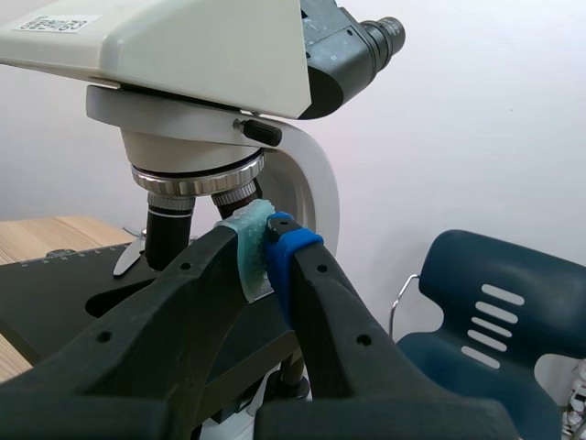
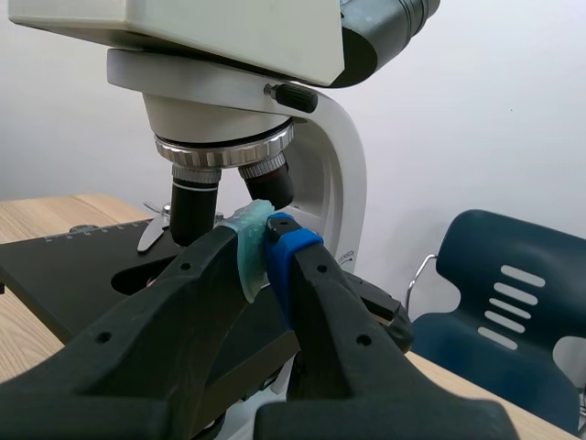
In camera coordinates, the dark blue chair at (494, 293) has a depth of 99.3 cm.
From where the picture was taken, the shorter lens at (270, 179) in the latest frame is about 17.5 cm away.
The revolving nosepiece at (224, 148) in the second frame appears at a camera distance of 15.2 cm.
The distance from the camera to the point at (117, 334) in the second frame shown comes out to 6.7 cm.
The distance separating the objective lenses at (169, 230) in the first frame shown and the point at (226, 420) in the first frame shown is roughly 14.9 cm.
